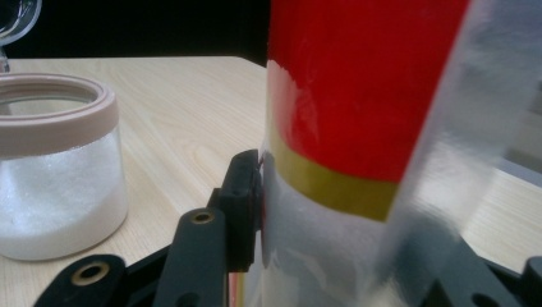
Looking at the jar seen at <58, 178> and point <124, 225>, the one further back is point <124, 225>.
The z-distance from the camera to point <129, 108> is 37.3 cm.
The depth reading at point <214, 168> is 28.4 cm.
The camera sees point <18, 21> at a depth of 17.5 cm.
